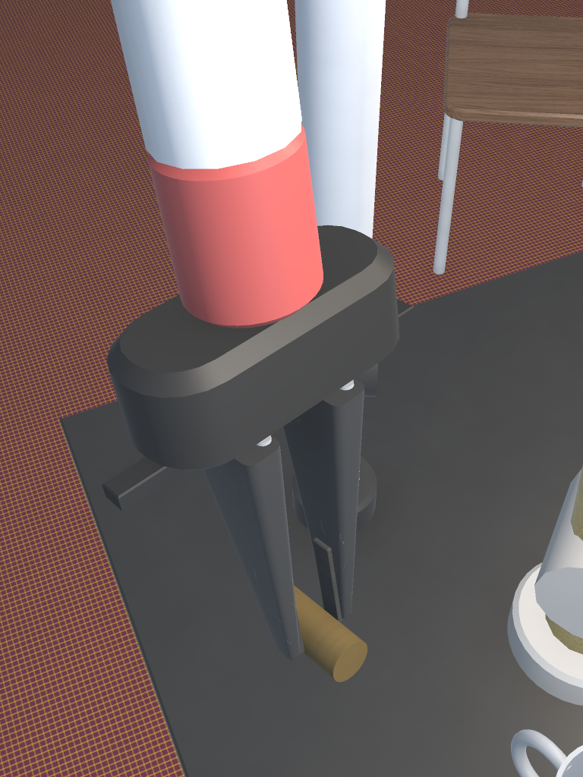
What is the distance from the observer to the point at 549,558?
644mm

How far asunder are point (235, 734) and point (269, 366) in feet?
1.662

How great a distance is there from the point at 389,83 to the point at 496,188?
582 mm

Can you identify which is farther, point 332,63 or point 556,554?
point 556,554

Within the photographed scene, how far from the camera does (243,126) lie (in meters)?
0.235

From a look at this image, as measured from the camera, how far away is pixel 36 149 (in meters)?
2.782

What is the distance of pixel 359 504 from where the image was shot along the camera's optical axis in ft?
2.617

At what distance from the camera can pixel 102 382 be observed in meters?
2.182

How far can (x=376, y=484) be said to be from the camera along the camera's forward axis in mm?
815

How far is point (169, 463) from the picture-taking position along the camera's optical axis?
10.92 inches

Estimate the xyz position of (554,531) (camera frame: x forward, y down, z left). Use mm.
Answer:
(671, 98, -179)

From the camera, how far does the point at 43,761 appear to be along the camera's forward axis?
1621 millimetres

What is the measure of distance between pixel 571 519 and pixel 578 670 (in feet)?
0.415

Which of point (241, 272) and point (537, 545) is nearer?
point (241, 272)

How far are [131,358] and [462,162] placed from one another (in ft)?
8.392

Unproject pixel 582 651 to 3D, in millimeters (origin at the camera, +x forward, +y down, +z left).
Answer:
(703, 188, -208)

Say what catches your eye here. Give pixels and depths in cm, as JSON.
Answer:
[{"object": "cylinder", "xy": [329, 640], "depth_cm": 37.0}]

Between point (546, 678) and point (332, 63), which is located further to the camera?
point (546, 678)
